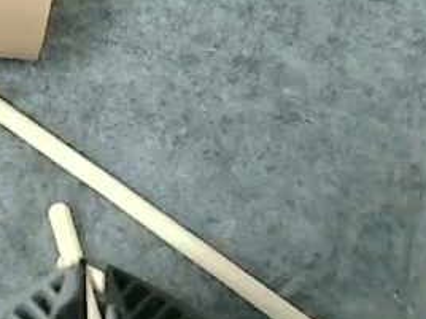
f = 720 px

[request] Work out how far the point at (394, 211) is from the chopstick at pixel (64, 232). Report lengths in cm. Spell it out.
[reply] eight centimetres
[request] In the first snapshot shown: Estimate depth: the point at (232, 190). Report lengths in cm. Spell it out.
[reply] seventeen centimetres
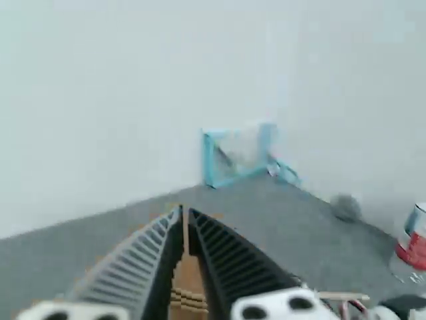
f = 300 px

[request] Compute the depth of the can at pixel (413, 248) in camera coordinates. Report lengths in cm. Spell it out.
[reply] forty-five centimetres
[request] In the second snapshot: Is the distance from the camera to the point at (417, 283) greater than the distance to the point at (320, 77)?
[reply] no
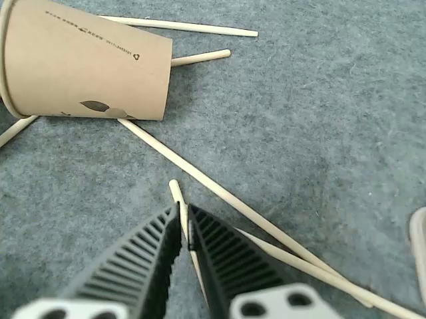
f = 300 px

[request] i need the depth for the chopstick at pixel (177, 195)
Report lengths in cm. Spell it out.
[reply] fifteen centimetres
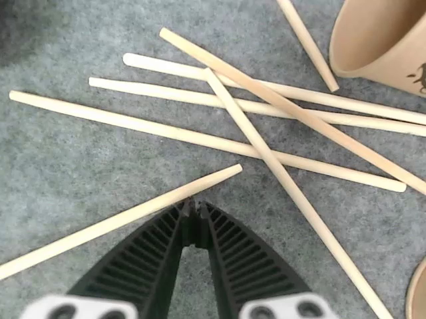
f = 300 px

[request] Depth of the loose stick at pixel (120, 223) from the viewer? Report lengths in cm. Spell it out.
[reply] fourteen centimetres
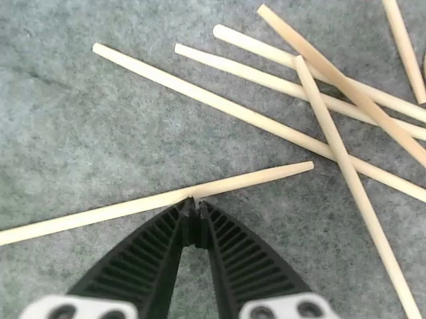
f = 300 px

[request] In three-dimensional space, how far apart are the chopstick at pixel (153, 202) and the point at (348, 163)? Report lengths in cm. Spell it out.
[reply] nine centimetres
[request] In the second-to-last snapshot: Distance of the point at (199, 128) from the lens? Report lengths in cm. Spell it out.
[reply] fifteen centimetres
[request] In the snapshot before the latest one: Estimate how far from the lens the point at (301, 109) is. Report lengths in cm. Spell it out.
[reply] fifteen centimetres
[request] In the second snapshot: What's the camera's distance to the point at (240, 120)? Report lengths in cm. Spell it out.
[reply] seventy-one centimetres
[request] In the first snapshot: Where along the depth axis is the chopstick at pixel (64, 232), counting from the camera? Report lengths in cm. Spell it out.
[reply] fifteen centimetres
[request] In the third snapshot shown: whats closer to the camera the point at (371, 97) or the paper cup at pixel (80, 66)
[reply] the paper cup at pixel (80, 66)
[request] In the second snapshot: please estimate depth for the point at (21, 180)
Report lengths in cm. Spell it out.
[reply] forty-seven centimetres
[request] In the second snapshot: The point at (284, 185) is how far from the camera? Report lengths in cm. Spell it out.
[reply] seventy-two centimetres
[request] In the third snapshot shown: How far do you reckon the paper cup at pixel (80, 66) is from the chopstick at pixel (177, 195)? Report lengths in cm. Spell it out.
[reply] eight centimetres
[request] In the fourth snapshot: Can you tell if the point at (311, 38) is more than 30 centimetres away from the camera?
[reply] no
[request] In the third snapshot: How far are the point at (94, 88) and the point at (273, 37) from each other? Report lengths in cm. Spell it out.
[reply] twelve centimetres
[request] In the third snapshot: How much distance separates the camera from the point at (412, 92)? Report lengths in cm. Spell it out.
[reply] nineteen centimetres
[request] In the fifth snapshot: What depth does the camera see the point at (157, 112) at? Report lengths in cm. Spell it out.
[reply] fourteen centimetres
